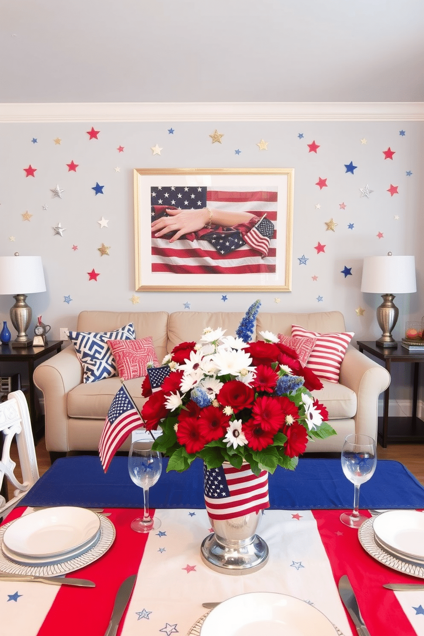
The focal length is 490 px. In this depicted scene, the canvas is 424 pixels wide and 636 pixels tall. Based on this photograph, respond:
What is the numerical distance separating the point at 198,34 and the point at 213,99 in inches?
41.8

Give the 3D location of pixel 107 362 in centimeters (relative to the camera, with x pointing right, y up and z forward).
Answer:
(-72, -31, 335)

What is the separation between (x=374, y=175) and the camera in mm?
3809

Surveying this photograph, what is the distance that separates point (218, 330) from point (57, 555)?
543 mm

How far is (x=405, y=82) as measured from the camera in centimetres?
327

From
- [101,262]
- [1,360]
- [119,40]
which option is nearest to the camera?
[119,40]

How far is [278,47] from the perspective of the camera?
273 cm

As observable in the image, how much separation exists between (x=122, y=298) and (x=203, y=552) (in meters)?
3.09

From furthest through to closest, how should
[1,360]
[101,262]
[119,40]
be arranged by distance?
[101,262], [1,360], [119,40]

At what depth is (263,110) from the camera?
12.2 feet

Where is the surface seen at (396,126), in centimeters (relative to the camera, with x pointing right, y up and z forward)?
(143, 149, 377)

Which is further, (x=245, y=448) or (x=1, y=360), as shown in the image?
(x=1, y=360)

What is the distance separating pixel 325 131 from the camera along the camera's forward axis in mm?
3773

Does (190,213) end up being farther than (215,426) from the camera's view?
Yes

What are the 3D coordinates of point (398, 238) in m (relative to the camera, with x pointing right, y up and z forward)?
(1.48, 0.63, 3.85)

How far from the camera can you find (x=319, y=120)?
12.3ft

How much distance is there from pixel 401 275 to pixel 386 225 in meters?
0.58

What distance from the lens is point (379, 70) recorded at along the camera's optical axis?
306cm

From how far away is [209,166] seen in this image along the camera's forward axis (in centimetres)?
381

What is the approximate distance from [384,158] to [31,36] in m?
2.61

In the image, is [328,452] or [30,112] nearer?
[328,452]

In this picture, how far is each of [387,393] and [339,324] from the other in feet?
2.00

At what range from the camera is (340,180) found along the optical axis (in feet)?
12.5
